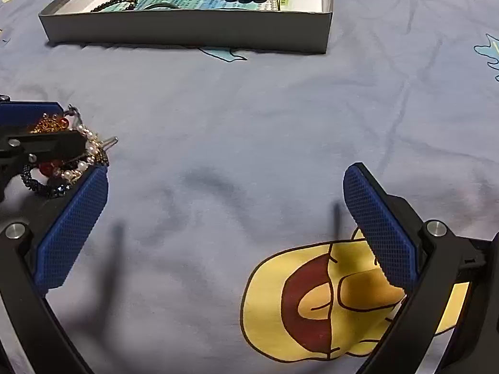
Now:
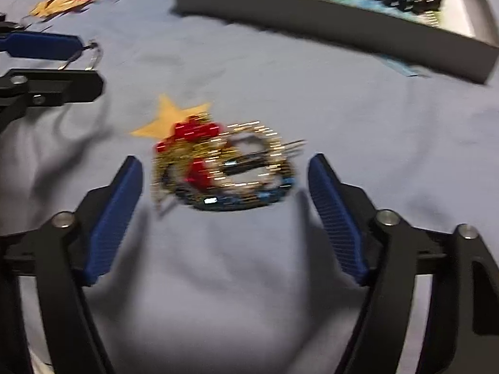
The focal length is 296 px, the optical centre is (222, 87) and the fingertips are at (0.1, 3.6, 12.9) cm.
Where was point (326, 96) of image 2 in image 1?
[143, 95]
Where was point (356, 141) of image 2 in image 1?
[156, 130]
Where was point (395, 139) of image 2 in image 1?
[189, 120]
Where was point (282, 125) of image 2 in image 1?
[104, 126]
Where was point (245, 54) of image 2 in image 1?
[89, 73]
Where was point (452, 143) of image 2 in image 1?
[249, 116]
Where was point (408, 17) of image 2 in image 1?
[246, 6]
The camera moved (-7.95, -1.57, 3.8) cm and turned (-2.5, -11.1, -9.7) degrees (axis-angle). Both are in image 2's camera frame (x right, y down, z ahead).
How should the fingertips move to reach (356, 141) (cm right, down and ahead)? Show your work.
Same point in image 1: (156, 130)
Lens distortion: too large to triangulate
Estimated depth ~ 14.4 cm
Right of the camera ~ 7.1 cm
Down from the camera ~ 2.9 cm
Offset = (right, down, depth) - fingertips = (7.1, 2.9, 14.4) - (0.1, 3.6, 12.9) = (7.0, -0.7, 1.5) cm
Would closing now pinch that exact spot? no
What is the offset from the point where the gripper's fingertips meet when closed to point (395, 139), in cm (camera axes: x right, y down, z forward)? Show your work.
Same point in image 1: (189, 120)
Lens distortion: too large to triangulate
Estimated depth ~ 13.9 cm
Right of the camera ~ 9.4 cm
Down from the camera ~ 2.8 cm
Offset = (right, down, depth) - fingertips = (9.4, 2.8, 13.9) - (0.1, 3.6, 12.9) = (9.3, -0.8, 1.0) cm
Would closing now pinch that exact spot? no
